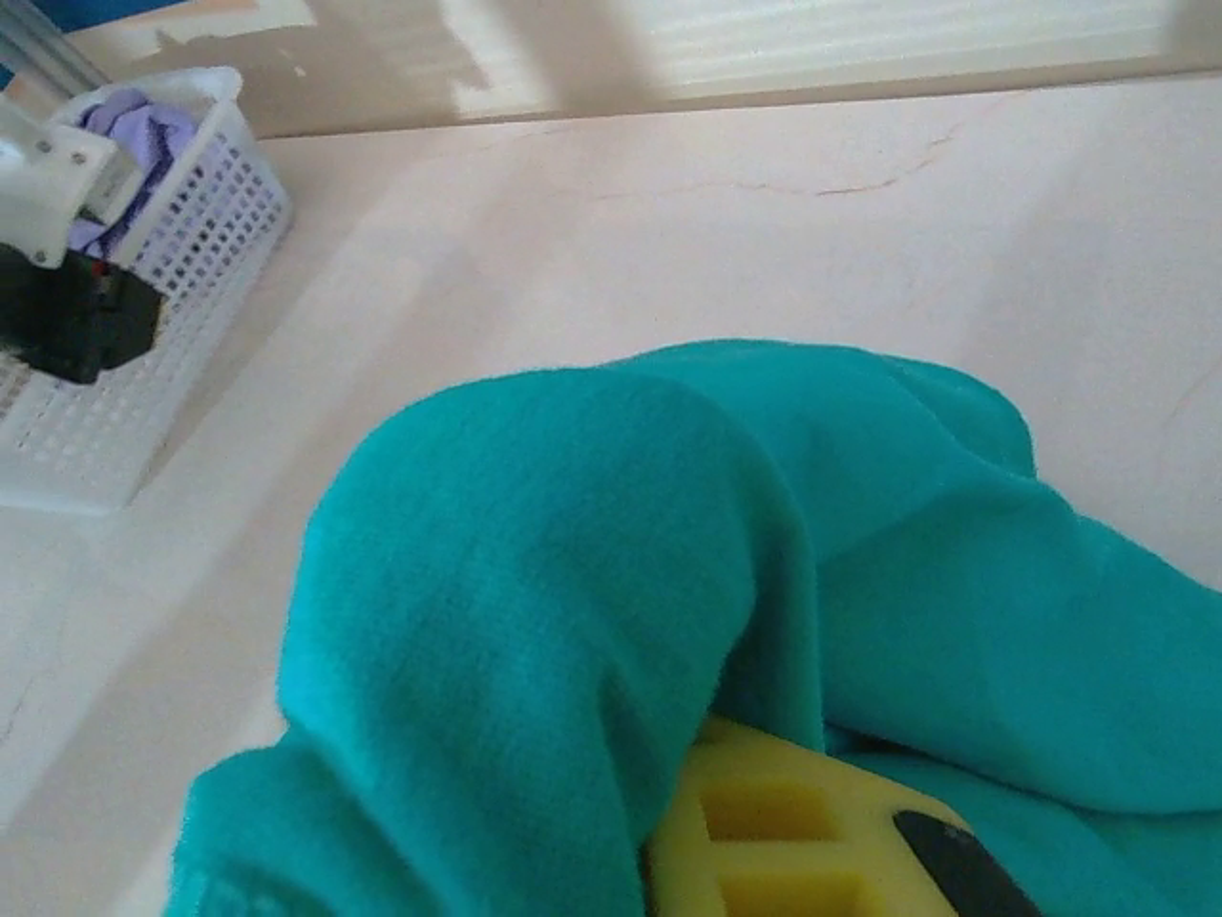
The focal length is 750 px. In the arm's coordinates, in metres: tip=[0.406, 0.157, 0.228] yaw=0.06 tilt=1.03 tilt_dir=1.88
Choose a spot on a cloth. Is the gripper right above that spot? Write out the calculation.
Cloth: pixel (468, 658)
Going straight down, the gripper lands at: (618, 727)
Gap right in the image ~ 0.006 m, after correcting for the viewing angle (in raw pixels, the point is left of the landing spot)
Gap up in the image ~ -0.002 m
Image right, in the arm's axes = (cos(yaw), sin(yaw)) = (cos(0.06), sin(0.06)) = (0.998, 0.060)
Image up, in the arm's axes = (-sin(yaw), cos(yaw)) = (-0.060, 0.998)
Move = gap right * image right + gap up * image up = 0.006 * (0.998, 0.060) + (-0.002) * (-0.060, 0.998) = (0.006, -0.002) m
Goal = tip + move = (0.406, 0.157) + (0.006, -0.002) = (0.412, 0.155) m
Distance to move = sqrt(0.006**2 + (-0.002)**2) = 0.006 m
Lined up (within 0.02 m)? 0.006 < 0.02, so yes
